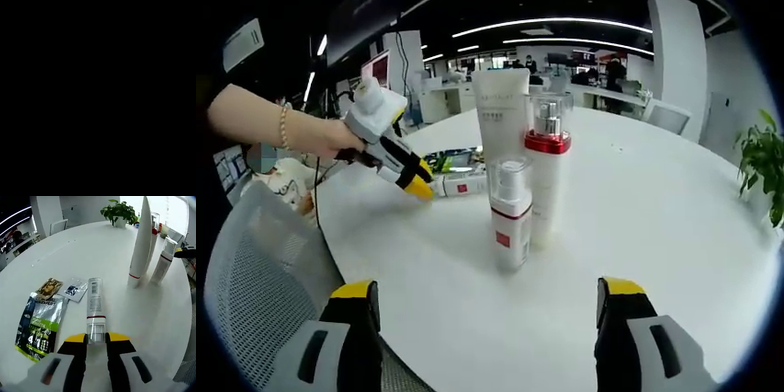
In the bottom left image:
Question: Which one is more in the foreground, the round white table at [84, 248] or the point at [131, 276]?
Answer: the point at [131, 276]

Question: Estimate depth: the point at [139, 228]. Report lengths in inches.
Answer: 3.3 in

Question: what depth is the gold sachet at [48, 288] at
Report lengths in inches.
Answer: 7.7 in

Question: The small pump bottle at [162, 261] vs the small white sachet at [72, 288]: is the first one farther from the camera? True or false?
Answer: false

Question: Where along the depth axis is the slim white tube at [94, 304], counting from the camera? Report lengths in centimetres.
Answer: 13.6 cm

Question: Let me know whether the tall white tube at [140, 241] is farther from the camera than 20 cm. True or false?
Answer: false

